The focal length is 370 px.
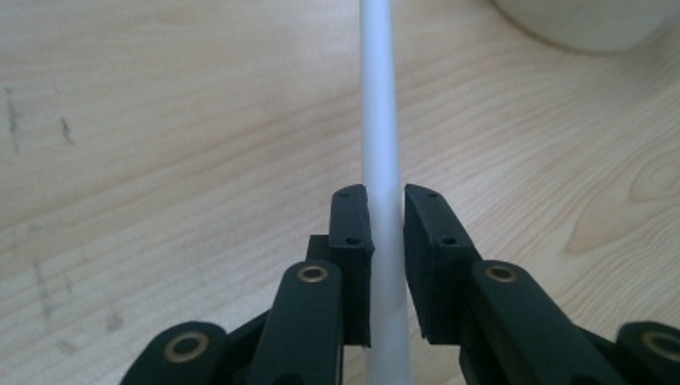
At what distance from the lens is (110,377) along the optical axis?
135 millimetres

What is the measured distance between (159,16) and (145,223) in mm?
140

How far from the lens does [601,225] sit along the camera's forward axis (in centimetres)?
18.6

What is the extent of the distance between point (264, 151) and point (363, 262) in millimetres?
125

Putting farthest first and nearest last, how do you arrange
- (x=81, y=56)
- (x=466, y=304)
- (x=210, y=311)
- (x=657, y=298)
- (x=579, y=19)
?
1. (x=579, y=19)
2. (x=81, y=56)
3. (x=657, y=298)
4. (x=210, y=311)
5. (x=466, y=304)

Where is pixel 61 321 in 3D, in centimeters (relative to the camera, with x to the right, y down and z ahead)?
(-10.8, 5.0, 14.2)

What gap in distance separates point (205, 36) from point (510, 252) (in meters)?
0.210

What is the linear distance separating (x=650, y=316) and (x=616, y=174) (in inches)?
3.07

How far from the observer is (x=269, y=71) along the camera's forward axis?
213 millimetres

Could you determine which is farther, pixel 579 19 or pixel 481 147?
pixel 579 19

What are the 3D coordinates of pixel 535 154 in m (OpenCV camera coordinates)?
(0.110, -0.021, 0.203)

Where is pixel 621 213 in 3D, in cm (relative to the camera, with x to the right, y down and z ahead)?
(15.0, 1.1, 19.0)

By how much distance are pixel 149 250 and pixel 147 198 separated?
0.026m

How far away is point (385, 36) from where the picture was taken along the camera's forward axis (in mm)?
116

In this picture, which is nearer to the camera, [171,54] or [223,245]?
[223,245]

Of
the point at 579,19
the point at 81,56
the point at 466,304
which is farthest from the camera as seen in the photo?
the point at 579,19

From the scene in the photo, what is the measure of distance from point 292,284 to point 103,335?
11.7 centimetres

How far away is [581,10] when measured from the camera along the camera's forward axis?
226mm

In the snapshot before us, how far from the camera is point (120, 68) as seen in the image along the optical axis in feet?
0.670

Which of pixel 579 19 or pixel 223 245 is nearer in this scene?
pixel 223 245

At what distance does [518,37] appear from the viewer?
0.825 ft

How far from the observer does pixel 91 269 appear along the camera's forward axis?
15.2 centimetres

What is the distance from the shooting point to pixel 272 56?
0.720 ft
